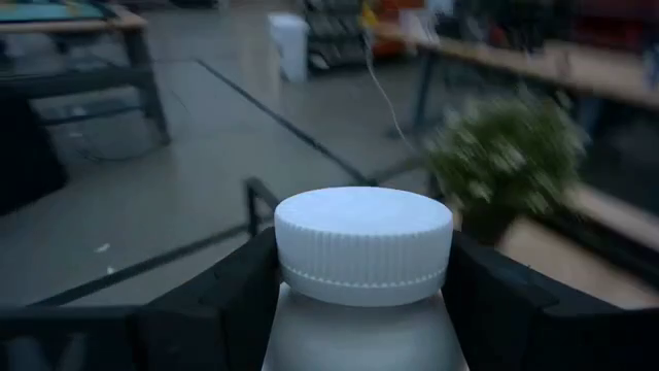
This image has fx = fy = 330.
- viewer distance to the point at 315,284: 79 millimeters
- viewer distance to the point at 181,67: 3854 millimeters
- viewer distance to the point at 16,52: 2736 millimeters
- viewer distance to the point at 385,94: 3594 millimeters
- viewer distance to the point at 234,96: 3319 millimeters
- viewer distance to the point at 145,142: 2458 millimeters
